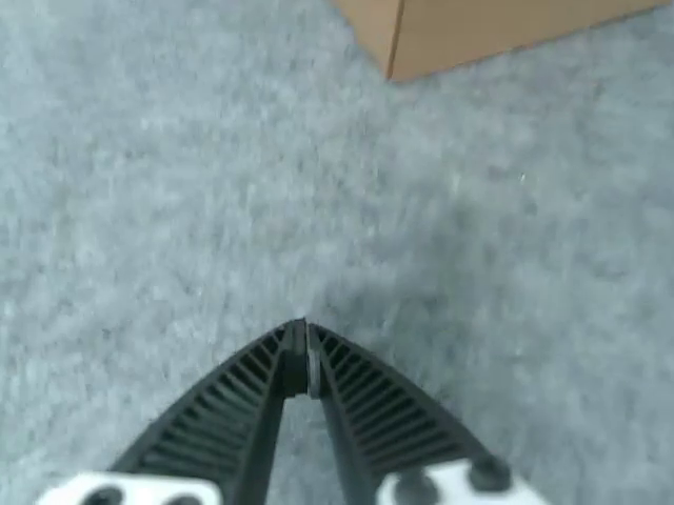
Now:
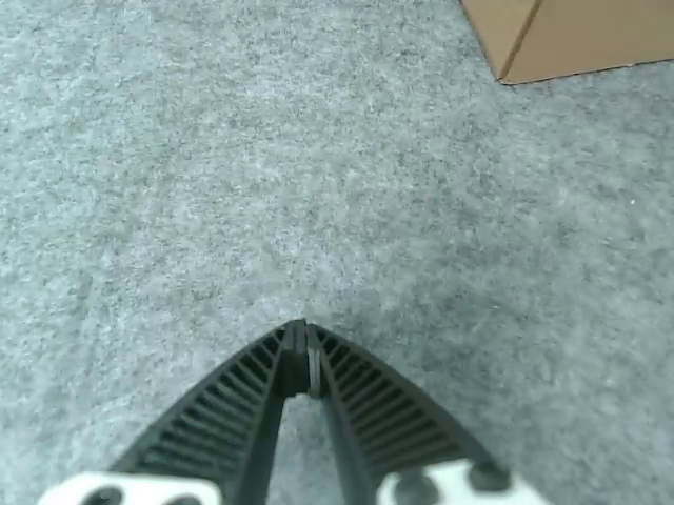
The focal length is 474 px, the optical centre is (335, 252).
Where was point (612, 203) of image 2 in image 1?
[504, 182]
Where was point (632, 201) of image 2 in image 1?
[522, 177]
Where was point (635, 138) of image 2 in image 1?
[519, 118]
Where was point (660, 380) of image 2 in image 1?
[566, 342]
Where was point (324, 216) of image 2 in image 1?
[230, 232]
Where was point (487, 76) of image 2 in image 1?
[375, 76]
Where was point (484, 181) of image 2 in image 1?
[382, 178]
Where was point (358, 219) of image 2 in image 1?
[264, 231]
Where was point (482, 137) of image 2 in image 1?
[377, 136]
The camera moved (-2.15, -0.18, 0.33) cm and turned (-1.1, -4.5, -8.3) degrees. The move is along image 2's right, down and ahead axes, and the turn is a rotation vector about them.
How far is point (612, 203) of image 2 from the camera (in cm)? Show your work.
Same point in image 1: (504, 182)
Lens distortion: small
Corrected for the turn = (504, 182) rotated by (1.1, 4.5, 8.3) degrees = (557, 199)
Parallax in x = 557 - 612 = -55 px
Pixels from centre = 557 - 335 = 222 px
Depth = (focal length * move right - pixels from centre * move ahead) / parallax = (474 * (-2.15) - 222 * 0.33) / (-55) = (-1019.1 - 73.26) / (-55) = -1092.36 / (-55) = 19.9 cm
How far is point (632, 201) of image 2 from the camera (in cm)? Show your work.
Same point in image 1: (522, 177)
Lens distortion: small
Corrected for the turn = (522, 177) rotated by (1.1, 4.5, 8.3) degrees = (577, 196)
Parallax in x = 577 - 632 = -55 px
Pixels from centre = 577 - 335 = 242 px
Depth = (focal length * move right - pixels from centre * move ahead) / parallax = (474 * (-2.15) - 242 * 0.33) / (-55) = (-1019.1 - 79.86) / (-55) = -1098.96 / (-55) = 20.0 cm
